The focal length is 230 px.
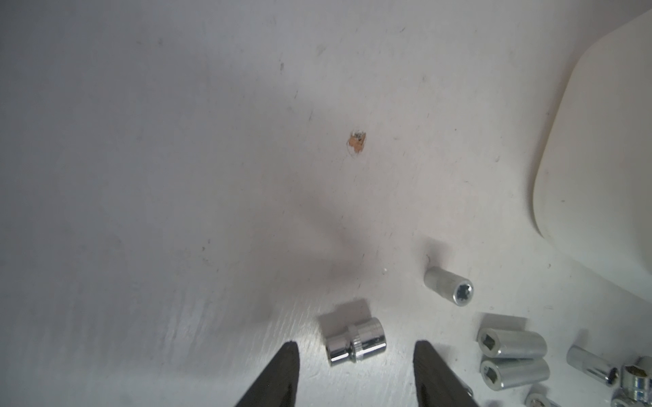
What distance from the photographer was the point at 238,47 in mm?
101

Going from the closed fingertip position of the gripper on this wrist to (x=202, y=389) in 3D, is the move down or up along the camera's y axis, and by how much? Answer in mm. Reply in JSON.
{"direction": "down", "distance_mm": 28}

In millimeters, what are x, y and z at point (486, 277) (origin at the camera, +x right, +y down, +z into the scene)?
(99, 41, 155)

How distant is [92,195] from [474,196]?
0.191 meters

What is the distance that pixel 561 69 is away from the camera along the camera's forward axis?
15.9cm

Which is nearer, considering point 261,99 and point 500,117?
point 261,99

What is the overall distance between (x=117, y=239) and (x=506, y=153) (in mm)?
213

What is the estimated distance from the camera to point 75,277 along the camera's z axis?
9.0 cm

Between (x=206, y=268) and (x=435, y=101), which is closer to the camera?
(x=206, y=268)

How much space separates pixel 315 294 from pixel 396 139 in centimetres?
9.0

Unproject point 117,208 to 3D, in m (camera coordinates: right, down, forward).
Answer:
(-0.090, -0.002, 0.092)

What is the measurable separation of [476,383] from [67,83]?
0.266m

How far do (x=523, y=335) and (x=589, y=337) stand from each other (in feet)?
0.360

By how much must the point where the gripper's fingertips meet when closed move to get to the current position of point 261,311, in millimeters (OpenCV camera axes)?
(-38, -5, 17)

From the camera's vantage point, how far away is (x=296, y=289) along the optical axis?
117 millimetres

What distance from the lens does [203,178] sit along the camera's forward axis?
100 millimetres

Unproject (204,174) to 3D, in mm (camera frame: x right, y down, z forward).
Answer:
(-59, -16, 100)

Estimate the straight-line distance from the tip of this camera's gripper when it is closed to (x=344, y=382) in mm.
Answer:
53

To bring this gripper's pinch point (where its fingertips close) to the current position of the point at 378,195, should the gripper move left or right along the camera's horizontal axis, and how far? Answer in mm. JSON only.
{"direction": "right", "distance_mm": 22}

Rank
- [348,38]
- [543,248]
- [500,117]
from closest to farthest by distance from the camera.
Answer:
[348,38], [500,117], [543,248]

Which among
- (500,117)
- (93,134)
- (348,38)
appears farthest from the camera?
(500,117)

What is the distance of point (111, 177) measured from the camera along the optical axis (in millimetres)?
91

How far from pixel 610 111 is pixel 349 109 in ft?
0.468

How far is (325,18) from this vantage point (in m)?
0.111

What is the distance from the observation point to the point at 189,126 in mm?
98

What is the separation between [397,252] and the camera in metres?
0.132

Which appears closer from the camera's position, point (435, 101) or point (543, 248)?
point (435, 101)
